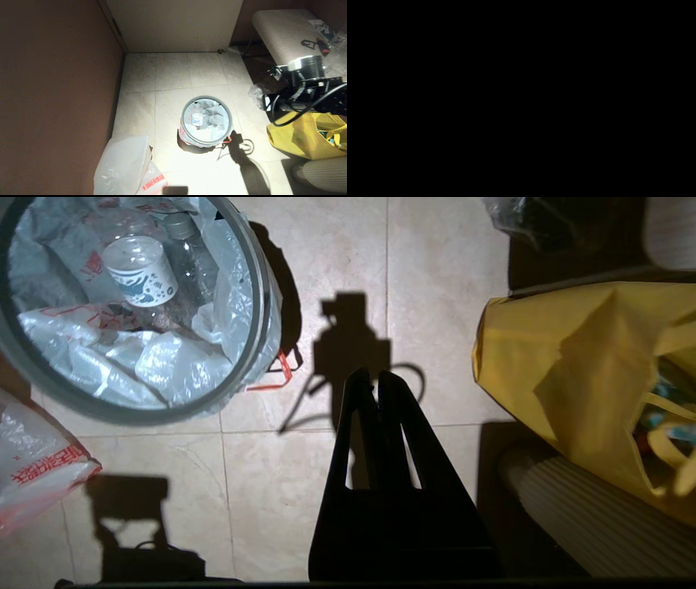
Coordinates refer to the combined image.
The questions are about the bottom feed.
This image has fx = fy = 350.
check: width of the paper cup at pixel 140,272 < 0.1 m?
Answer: yes
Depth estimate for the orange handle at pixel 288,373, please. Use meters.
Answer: about 0.626 m
